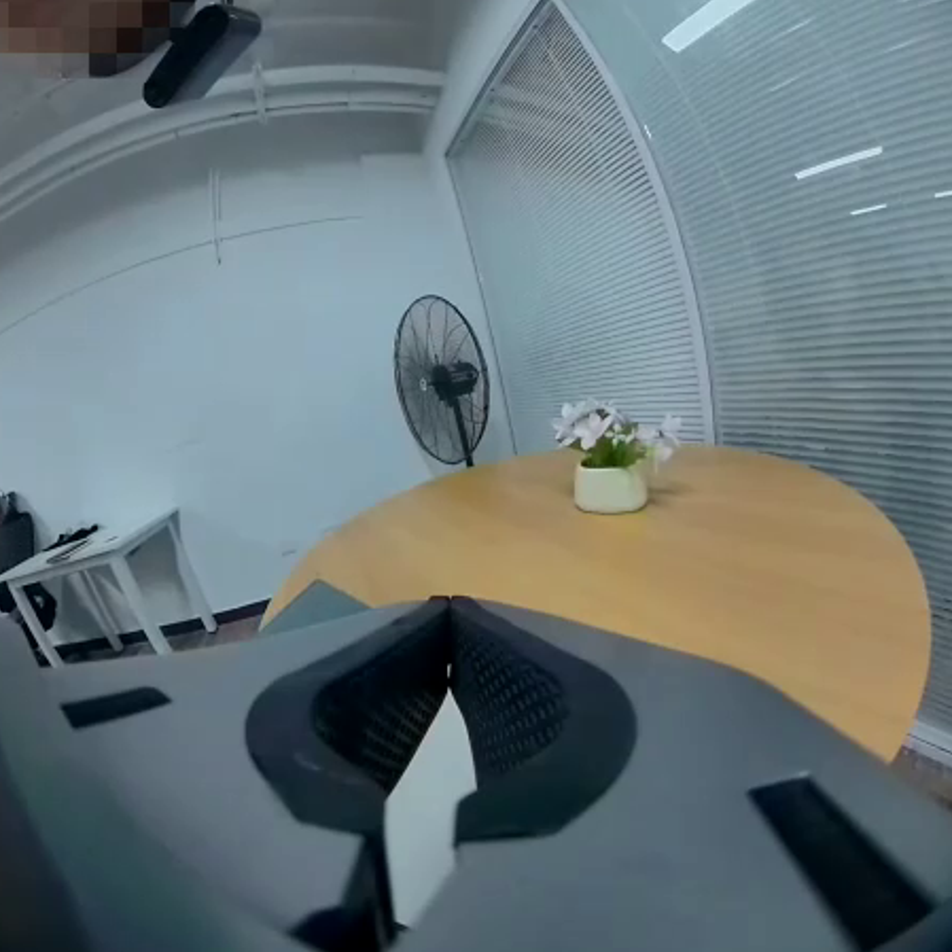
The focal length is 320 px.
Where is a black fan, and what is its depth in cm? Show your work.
Pixel: (439, 365)
Edge pixels: (442, 300), (442, 461)
Span in pixels = 461 − 300 = 161 px
Actual span ≈ 76.3 cm
Depth = focal length × actual span ÷ span in pixels = 320 × 76.3 ÷ 161 = 151.7 cm
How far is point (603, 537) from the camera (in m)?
0.430
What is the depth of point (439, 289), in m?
1.735
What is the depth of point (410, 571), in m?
0.463
